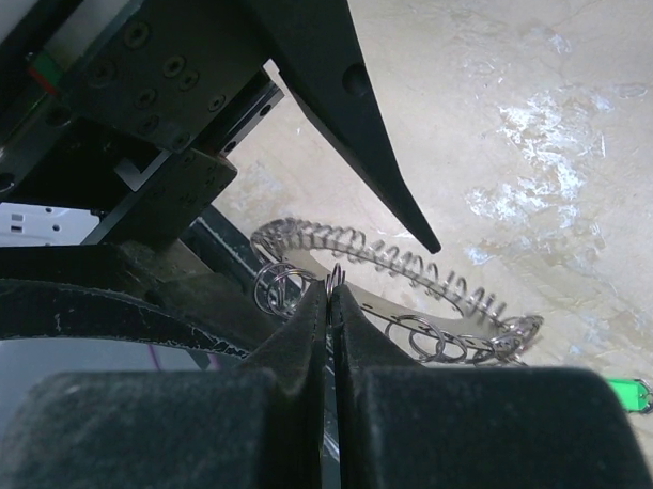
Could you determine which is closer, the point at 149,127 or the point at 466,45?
the point at 149,127

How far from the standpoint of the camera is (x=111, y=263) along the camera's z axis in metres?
0.124

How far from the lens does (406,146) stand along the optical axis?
0.442m

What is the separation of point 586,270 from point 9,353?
2.799 ft

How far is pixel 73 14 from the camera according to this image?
0.082m

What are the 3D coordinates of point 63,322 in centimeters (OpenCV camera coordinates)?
(-6.9, 2.0, 10.9)

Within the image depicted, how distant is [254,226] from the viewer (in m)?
0.520

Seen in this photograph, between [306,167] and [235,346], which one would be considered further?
[306,167]

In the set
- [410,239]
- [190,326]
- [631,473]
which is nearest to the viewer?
[631,473]

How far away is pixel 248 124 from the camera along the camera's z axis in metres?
0.164

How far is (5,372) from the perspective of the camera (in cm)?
70.6

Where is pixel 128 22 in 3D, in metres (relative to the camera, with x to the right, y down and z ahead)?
(-0.038, -0.042, 0.080)

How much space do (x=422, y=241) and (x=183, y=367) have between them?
1.489 feet

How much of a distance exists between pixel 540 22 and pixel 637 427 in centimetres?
36.5

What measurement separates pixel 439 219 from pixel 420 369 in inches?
15.49

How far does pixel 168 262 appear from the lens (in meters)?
0.150

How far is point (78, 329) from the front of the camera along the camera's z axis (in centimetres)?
11.3

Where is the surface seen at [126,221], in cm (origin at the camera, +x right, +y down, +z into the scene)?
(-6.5, -0.7, 13.7)

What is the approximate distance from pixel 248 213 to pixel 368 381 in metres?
0.507

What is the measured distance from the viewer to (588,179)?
1.165 feet

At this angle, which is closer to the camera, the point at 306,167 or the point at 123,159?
the point at 123,159

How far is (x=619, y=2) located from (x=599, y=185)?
16.9cm

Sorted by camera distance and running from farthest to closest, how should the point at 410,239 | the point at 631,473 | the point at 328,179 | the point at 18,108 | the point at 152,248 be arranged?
the point at 328,179 → the point at 410,239 → the point at 152,248 → the point at 18,108 → the point at 631,473
